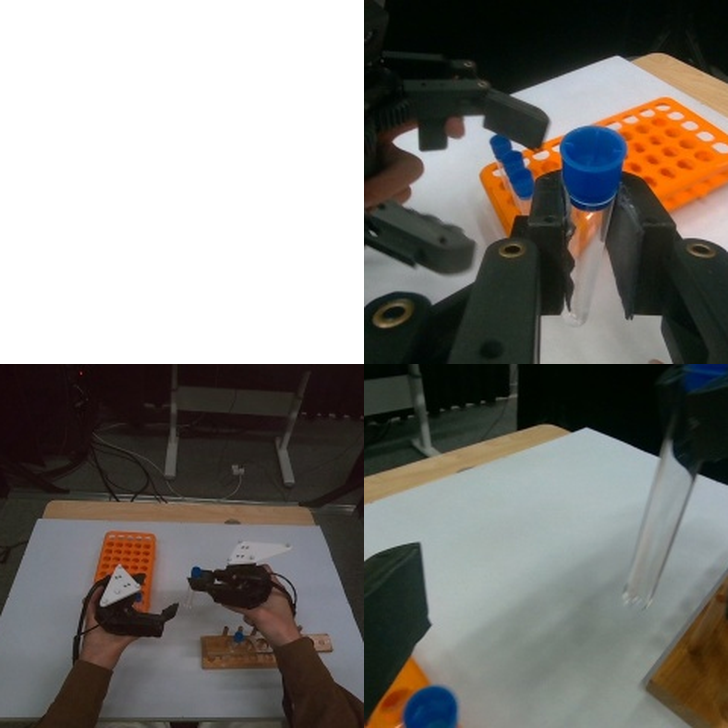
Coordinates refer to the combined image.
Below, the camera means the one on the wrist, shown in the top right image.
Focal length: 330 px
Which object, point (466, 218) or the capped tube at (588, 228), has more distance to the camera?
Point (466, 218) lies farther out.
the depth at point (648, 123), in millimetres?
360 mm.
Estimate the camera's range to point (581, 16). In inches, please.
I'd say 45.3 in.
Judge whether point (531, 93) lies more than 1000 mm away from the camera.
No.
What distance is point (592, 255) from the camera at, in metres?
That's 0.090 m.
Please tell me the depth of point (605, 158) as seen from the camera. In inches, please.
The camera is 2.9 in from point (605, 158).
